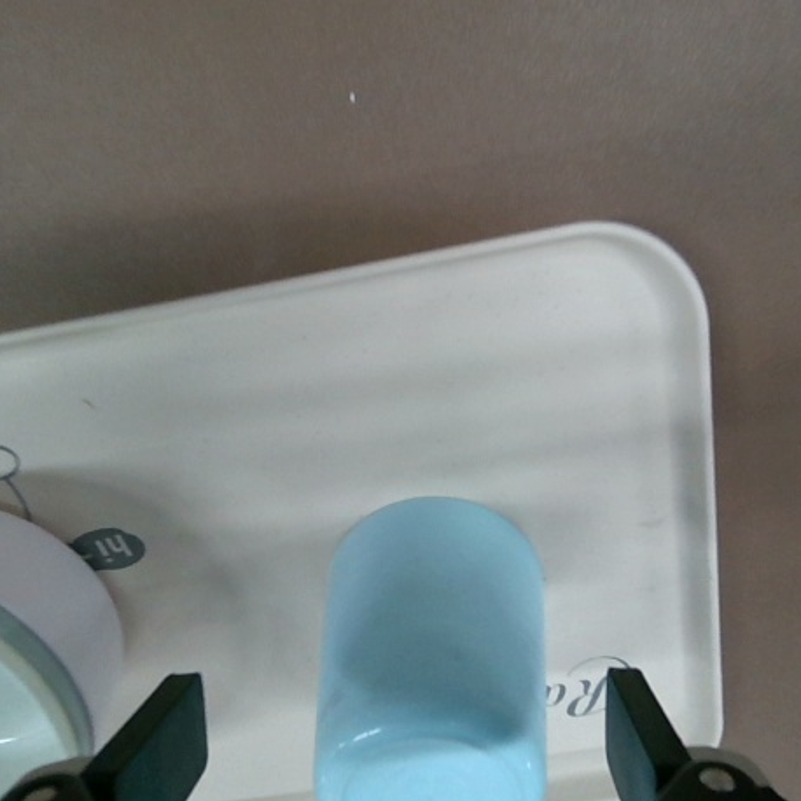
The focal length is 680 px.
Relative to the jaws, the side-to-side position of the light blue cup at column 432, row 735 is 6 mm right.
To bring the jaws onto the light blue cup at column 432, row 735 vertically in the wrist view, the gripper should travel 2 mm down.
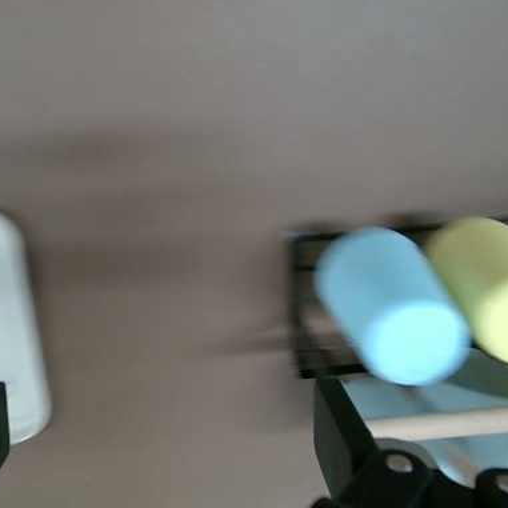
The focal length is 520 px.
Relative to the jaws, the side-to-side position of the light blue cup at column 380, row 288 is 124 mm right.
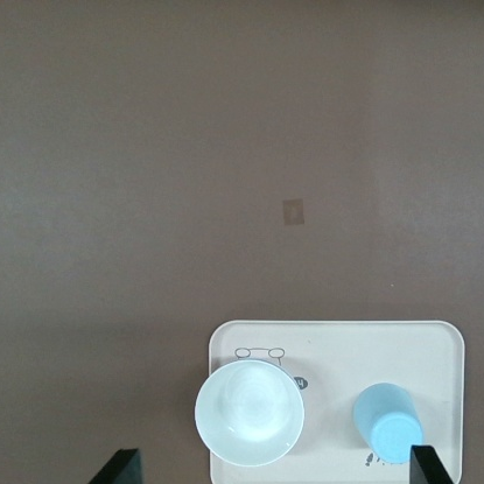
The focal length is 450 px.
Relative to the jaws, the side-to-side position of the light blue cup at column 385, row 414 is 91 mm right.
